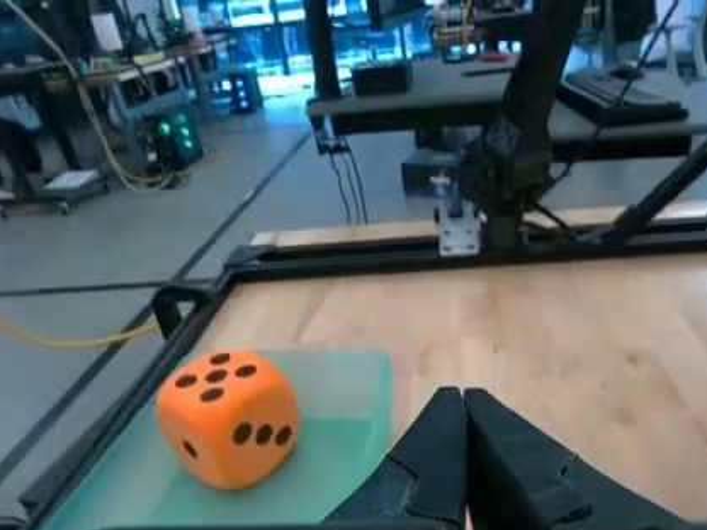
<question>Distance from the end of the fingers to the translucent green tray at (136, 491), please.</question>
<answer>~14.7 in</answer>
